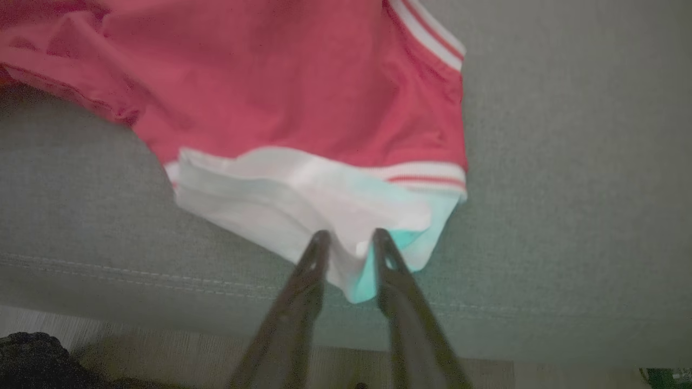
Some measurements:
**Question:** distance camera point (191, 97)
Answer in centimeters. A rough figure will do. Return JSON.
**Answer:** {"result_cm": 14}

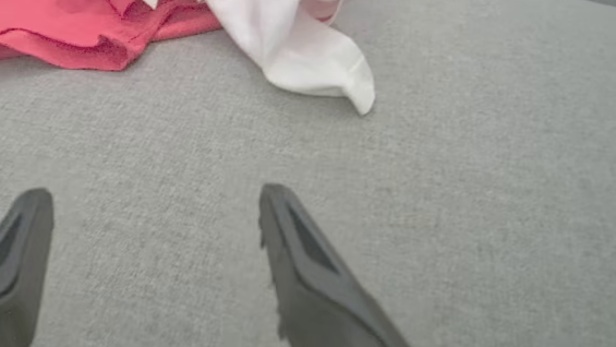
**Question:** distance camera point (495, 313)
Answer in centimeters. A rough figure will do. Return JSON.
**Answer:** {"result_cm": 22}

